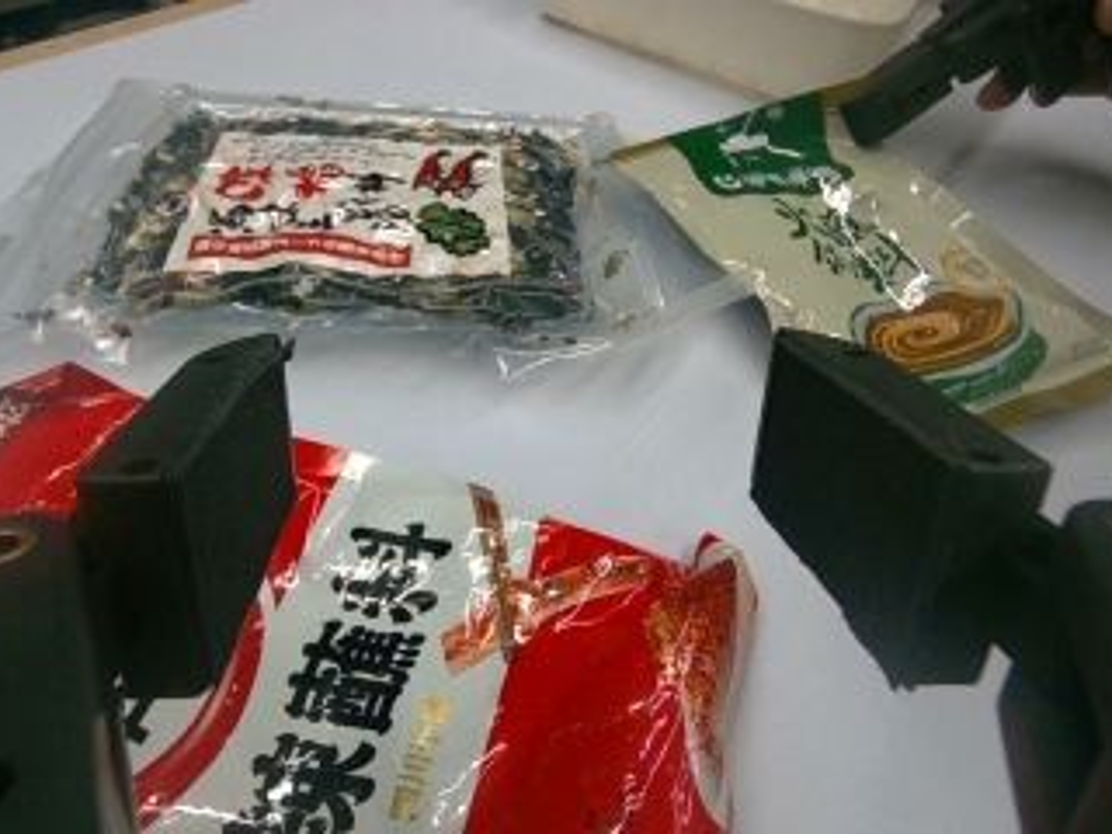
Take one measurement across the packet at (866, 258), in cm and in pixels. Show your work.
True span ≈ 17.3 cm
Edge pixels: (692, 129), (1063, 405)
Span in pixels = √((1063 - 692)² + (405 - 129)²) = 462 px
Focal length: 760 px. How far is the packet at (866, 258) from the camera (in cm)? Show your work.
Distance = focal length · true span / span in pixels = 760 · 17.3 / 462 = 28.5 cm
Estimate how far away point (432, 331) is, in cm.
24.1
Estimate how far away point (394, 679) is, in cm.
16.7
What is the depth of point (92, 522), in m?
0.073
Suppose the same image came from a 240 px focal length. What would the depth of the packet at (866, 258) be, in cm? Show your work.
Distance = focal length · true span / span in pixels = 240 · 17.3 / 462 = 9.0 cm
